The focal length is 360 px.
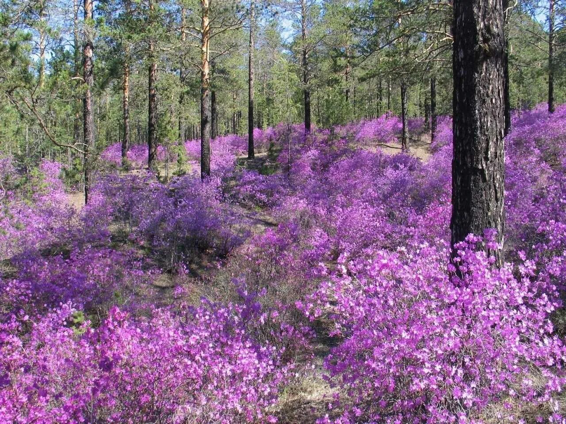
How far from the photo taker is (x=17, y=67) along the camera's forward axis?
5156mm

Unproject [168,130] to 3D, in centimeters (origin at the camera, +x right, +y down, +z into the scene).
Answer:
(-494, -355, 1553)

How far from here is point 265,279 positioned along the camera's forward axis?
6449 millimetres

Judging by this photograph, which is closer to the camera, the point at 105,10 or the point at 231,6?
the point at 231,6

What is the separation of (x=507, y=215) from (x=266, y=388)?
521 cm

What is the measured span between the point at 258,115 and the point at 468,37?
53.0 m

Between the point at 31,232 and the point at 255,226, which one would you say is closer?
the point at 31,232

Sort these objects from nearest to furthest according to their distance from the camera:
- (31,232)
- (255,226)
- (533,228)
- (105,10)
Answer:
(533,228) → (31,232) → (255,226) → (105,10)

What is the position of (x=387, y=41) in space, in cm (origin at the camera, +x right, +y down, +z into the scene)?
(239, -389, 820)

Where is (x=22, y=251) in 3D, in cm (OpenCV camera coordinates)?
(-555, 83, 766)

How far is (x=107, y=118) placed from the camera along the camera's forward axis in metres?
27.2

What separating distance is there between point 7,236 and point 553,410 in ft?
32.0

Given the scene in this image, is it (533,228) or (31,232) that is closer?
(533,228)

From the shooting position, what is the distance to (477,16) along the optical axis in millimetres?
3514

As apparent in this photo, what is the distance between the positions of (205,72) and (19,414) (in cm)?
1201

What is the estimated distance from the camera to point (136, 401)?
9.06ft

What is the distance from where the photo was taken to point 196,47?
13.9 m

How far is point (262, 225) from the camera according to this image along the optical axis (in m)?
11.0

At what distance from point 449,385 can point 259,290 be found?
3.79m

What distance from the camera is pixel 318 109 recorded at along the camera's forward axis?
30531mm

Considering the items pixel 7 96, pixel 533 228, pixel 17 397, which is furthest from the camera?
pixel 533 228

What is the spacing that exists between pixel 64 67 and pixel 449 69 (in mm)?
11399

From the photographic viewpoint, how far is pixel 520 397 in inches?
126
